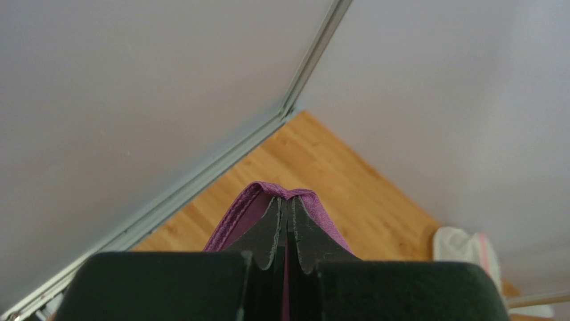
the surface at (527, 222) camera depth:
66 cm
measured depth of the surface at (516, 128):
57 cm
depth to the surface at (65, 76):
25 cm
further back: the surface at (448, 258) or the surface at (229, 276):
The surface at (448, 258)
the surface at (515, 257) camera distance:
73 cm
